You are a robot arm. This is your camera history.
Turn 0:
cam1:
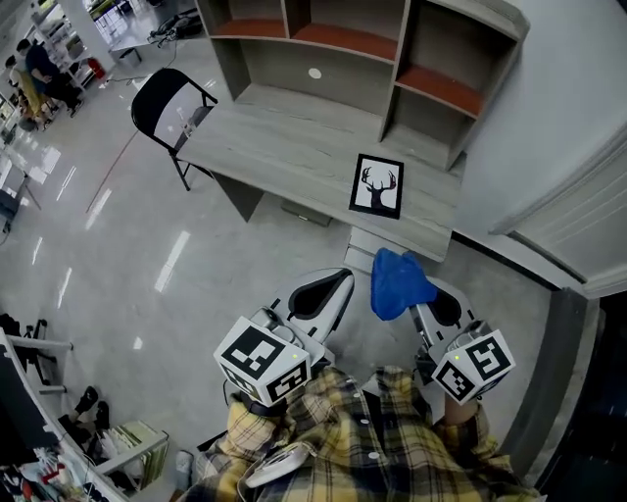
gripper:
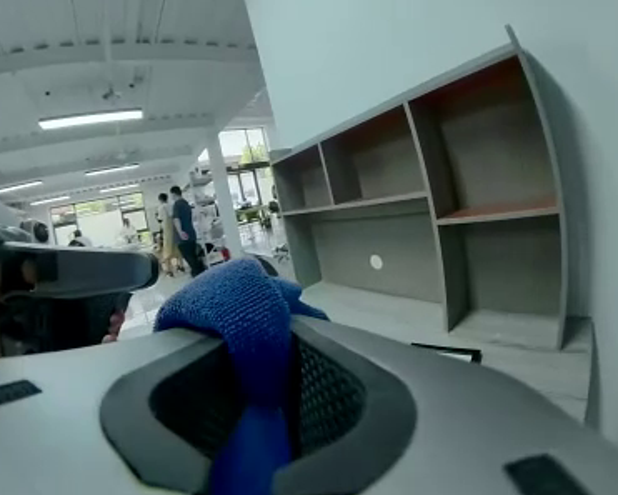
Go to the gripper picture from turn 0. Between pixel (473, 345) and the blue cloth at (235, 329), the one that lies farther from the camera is pixel (473, 345).
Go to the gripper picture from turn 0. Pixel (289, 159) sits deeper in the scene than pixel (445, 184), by 334 mm.
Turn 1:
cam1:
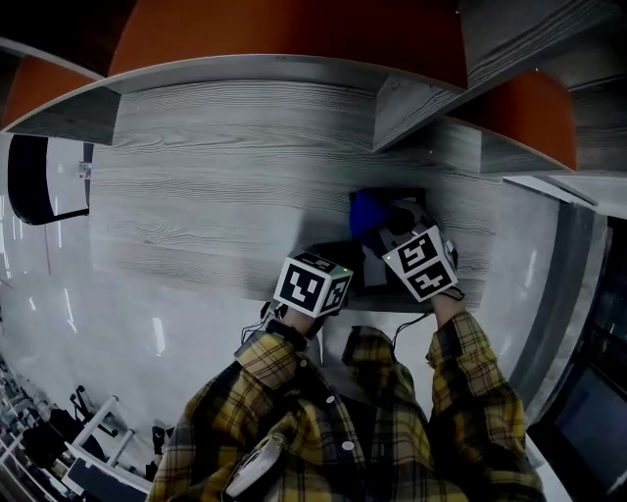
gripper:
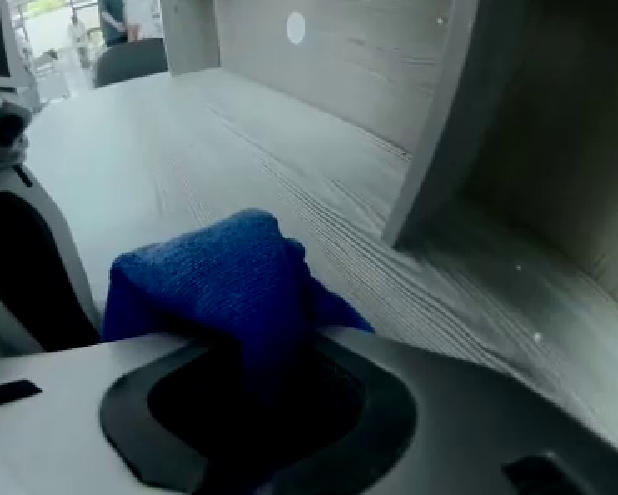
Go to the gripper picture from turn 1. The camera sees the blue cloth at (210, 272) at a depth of 87 mm.
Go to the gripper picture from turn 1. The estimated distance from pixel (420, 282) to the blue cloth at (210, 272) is 130 mm.
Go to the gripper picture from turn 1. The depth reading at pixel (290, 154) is 244 mm.
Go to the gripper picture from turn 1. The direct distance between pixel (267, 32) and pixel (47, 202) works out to 430 mm.
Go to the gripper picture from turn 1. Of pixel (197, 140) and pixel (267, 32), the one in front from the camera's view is pixel (197, 140).
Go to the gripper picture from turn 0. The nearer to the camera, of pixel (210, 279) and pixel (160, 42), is pixel (210, 279).
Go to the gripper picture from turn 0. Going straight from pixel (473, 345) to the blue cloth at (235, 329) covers 604 mm.
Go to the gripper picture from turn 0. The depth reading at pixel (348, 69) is 686 mm.
